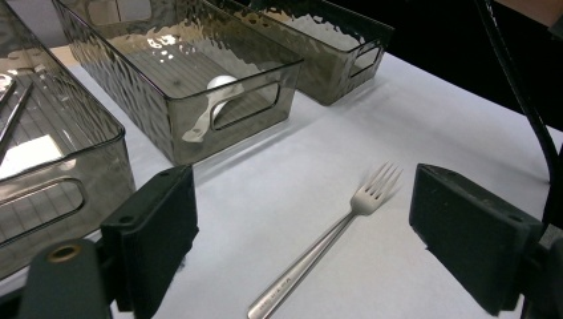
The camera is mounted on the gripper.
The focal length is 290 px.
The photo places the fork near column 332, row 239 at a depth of 0.240 m.
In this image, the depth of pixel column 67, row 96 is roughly 0.254 m.
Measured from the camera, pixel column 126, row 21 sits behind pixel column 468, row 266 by 0.313 m.
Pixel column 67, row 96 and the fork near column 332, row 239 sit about 0.264 m from each other.
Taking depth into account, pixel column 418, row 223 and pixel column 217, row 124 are 0.256 m apart.
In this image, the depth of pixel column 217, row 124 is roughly 0.314 m.
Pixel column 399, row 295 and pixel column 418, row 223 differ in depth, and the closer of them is pixel column 418, row 223.
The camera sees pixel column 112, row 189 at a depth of 0.195 m.
